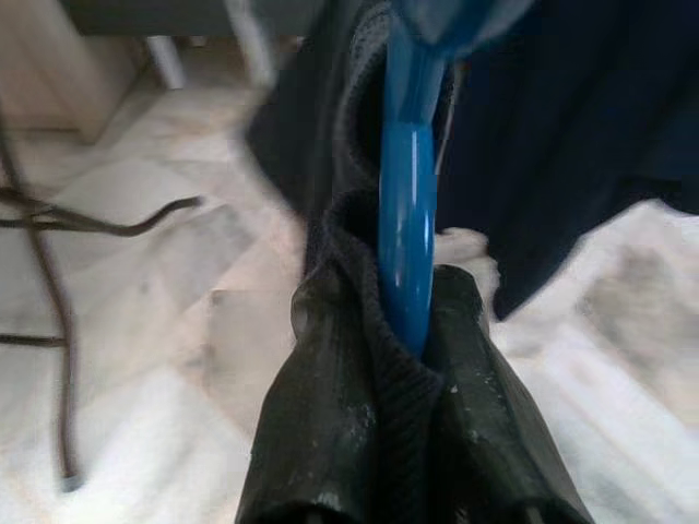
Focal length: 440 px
What's the depth of pixel (91, 498) in this frame in mm? Tell me briefly. About 686 mm from the camera.
What's the depth of pixel (627, 362) in this frame in mm? Tell me briefly. About 775 mm from the camera.
What's the depth of pixel (470, 330) in this frame in mm? Tell me briefly. About 67 mm from the camera.
What's the depth of pixel (143, 230) in this frame in mm? Tell me briefly. About 803 mm from the camera.
What's the depth of pixel (236, 238) in this frame in mm? Tell me briefly. About 928 mm from the camera.
What's the depth of pixel (389, 200) in this frame in mm? Tell me briefly. About 69 mm from the camera.
how far between pixel (236, 238) and pixel (627, 362)
Report lengths in mm. Tell me briefly. 787 mm
Estimate the real-world distance between pixel (389, 200) and pixel (470, 330). Report lengths in mm. Tell me briefly. That's roughly 24 mm.
